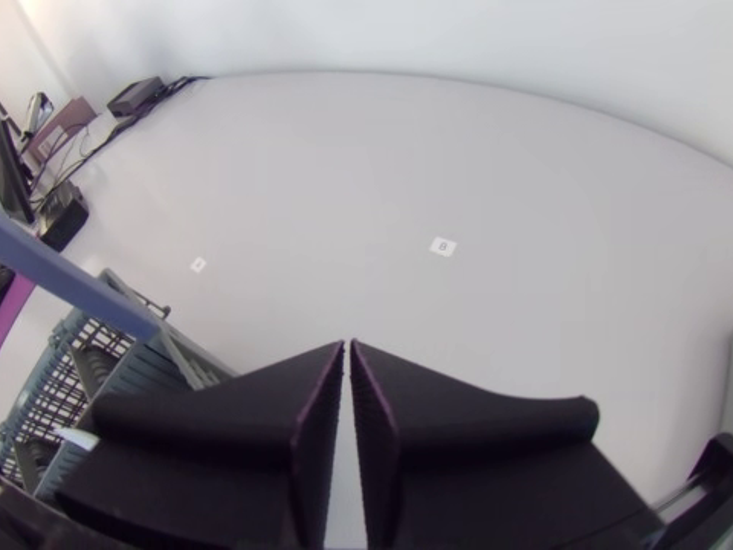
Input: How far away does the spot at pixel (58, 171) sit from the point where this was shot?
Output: Roughly 0.731 metres.
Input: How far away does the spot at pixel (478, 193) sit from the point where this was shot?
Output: Roughly 0.287 metres.
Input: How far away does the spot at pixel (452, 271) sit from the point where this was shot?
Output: Roughly 0.253 metres.
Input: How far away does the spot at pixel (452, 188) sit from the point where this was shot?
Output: Roughly 0.297 metres.
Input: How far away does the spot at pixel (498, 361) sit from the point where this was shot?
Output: Roughly 0.208 metres.
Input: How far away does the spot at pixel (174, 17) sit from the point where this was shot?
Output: Roughly 0.543 metres.
